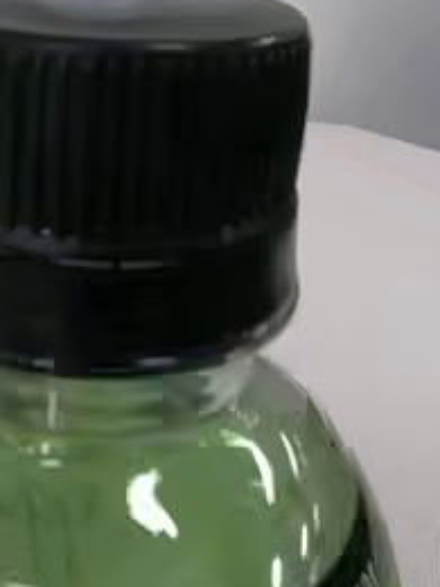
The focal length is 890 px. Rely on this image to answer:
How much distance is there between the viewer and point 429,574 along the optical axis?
12.23 inches

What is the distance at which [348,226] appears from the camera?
0.603m

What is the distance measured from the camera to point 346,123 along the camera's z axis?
84.8cm

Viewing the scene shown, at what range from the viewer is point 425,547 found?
1.059ft

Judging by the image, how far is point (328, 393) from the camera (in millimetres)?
411

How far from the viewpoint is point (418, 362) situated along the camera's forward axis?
447mm

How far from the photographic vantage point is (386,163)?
2.416ft

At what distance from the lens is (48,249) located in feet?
0.275
